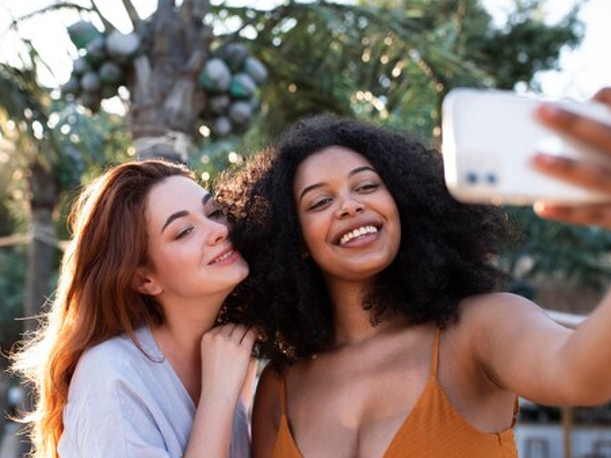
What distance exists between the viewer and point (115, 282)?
2.62 metres

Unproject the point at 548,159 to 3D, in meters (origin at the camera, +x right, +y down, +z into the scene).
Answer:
(0.32, -0.09, 1.21)

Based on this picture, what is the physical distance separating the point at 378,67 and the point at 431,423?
4.67 metres

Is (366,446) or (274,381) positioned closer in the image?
(366,446)

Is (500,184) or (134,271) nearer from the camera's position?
(500,184)

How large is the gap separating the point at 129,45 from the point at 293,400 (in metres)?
3.00

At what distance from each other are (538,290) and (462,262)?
1422 centimetres

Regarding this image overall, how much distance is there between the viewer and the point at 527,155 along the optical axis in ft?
4.05

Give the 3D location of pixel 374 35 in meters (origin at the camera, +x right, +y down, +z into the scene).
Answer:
(0.46, -1.29, 6.02)

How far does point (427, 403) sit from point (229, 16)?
416 cm

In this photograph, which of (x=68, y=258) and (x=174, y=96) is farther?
(x=174, y=96)

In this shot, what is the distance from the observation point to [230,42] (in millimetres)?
5580

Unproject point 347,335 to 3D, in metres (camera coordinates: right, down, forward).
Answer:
(0.13, 0.32, 2.70)

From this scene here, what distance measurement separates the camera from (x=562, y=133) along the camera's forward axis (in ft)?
4.04

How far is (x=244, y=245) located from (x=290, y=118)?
4.12m

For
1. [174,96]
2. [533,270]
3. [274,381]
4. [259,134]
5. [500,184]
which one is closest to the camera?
[500,184]

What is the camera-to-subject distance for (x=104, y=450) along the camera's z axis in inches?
90.4

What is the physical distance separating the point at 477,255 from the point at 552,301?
13.9 m

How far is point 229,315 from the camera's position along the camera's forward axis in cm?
291

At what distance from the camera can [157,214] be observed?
2668mm

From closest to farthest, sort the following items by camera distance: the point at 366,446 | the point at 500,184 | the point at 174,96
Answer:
1. the point at 500,184
2. the point at 366,446
3. the point at 174,96

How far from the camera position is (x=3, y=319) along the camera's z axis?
26.4 m

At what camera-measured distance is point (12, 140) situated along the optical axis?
6923 millimetres
